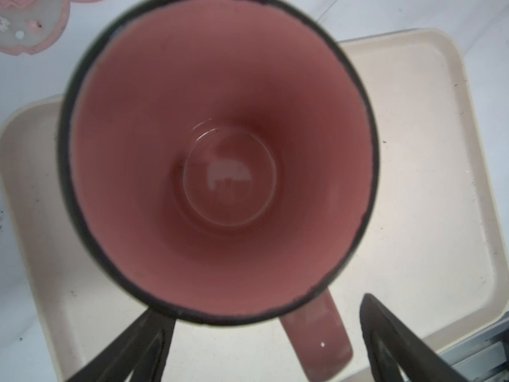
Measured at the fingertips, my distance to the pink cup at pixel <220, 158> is 10.1 centimetres.
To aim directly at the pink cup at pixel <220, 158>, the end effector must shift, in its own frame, up.
